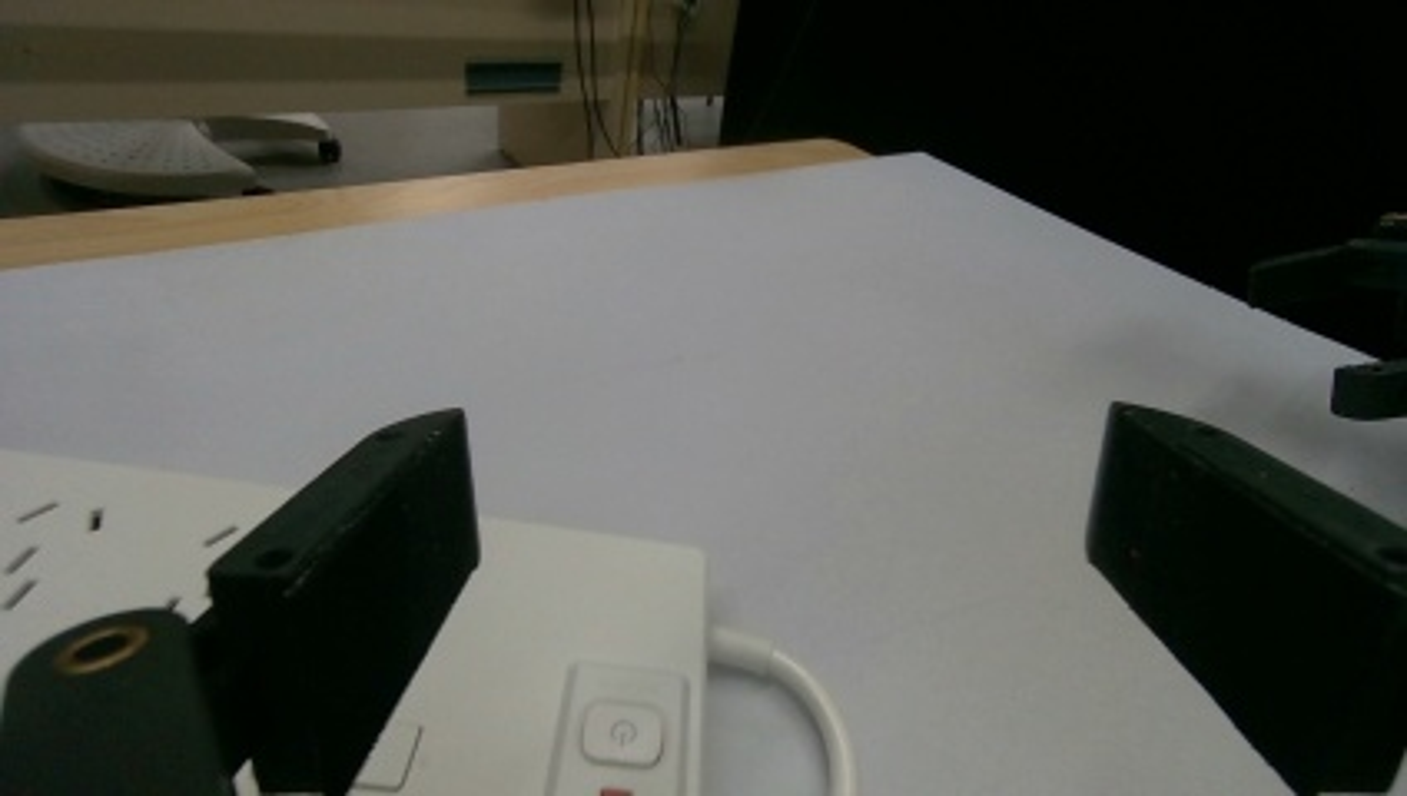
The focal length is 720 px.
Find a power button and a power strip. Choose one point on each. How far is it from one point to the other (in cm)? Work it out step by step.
Power button: at (622, 728), depth ≈ 16.3 cm
Power strip: at (549, 708), depth ≈ 16.4 cm
Offset across the image ≈ 1.7 cm
Depth offset = 16.4 - 16.3 = 0.1 cm
Straight-line distance = √(offset across the image² + depth offset²) = √(1.7² + 0.1²) = 1.7 cm
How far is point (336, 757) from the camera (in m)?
0.067
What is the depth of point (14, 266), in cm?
32.5
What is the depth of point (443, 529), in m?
0.089
